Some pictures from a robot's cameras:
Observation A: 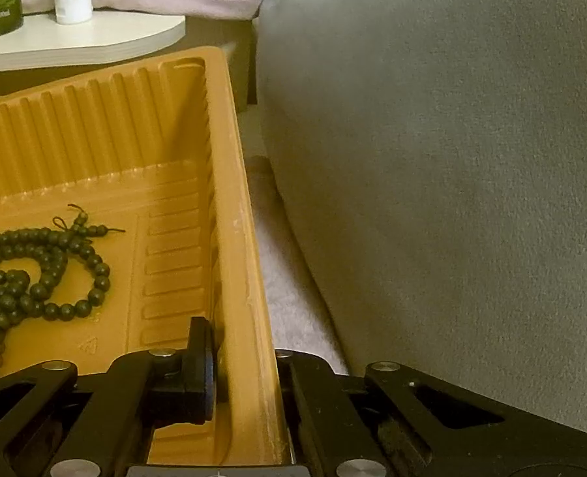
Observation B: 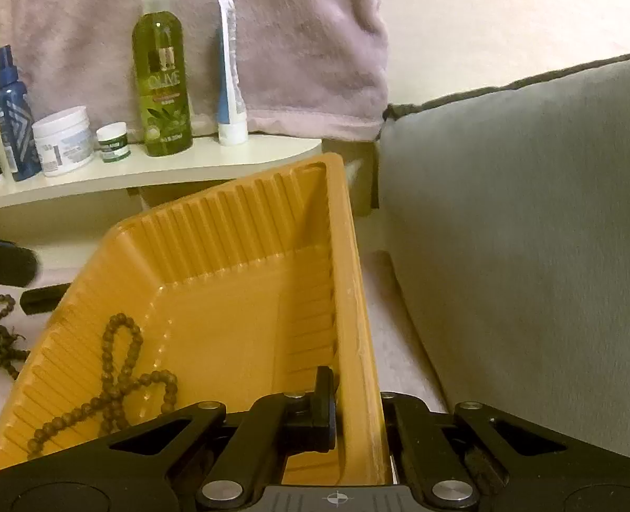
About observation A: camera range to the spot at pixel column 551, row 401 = 0.153 m
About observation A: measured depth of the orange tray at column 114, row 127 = 0.283 m
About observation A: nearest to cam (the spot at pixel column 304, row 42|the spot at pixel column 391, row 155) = The spot at pixel column 391, row 155
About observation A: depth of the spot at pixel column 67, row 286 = 0.231 m
